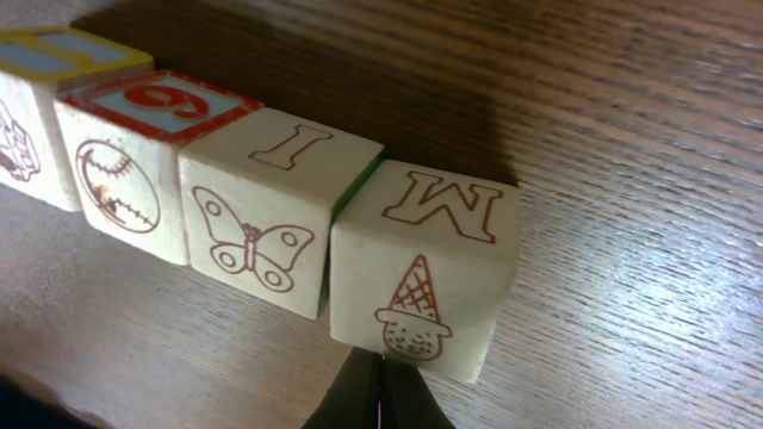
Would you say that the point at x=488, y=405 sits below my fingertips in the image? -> Yes.
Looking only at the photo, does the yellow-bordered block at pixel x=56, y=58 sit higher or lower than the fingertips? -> In the photo, the yellow-bordered block at pixel x=56, y=58 appears higher than the fingertips.
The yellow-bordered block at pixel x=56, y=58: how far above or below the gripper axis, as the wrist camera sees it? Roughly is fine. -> That's 67 mm up, gripper frame.
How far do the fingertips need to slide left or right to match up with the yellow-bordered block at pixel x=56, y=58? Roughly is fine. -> About 67 mm to the left, I think.
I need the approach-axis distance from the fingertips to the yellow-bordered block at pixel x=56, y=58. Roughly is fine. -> The yellow-bordered block at pixel x=56, y=58: 13 mm.
